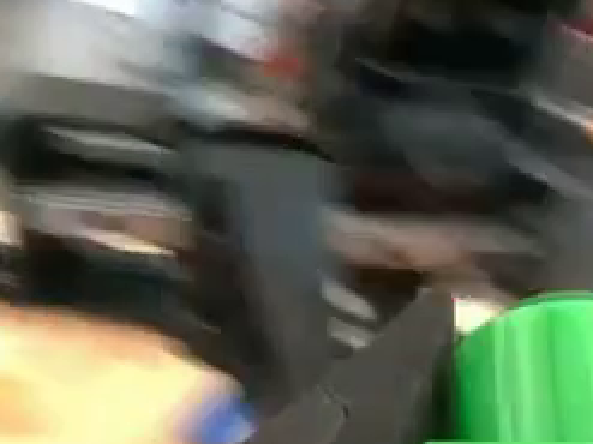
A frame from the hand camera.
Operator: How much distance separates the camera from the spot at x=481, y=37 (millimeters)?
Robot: 182 millimeters
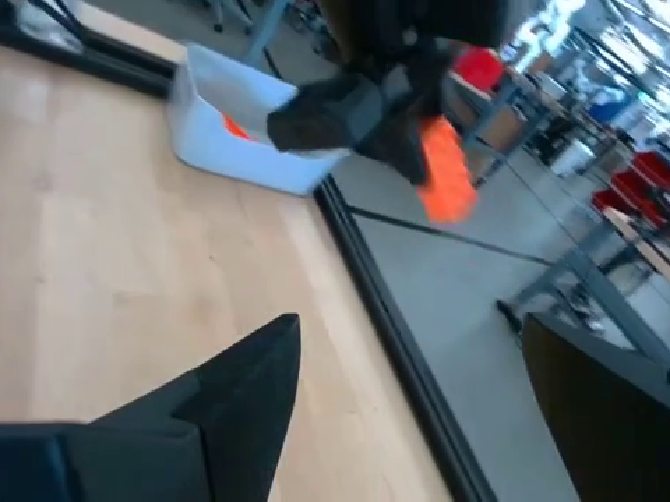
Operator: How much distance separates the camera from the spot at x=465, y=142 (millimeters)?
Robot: 3479 millimeters
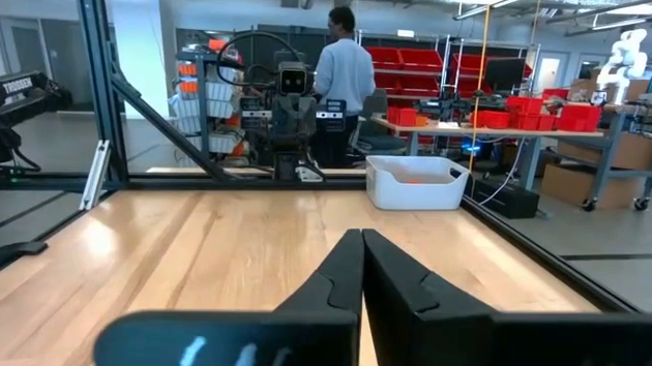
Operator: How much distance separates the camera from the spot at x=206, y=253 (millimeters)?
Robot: 471 millimeters
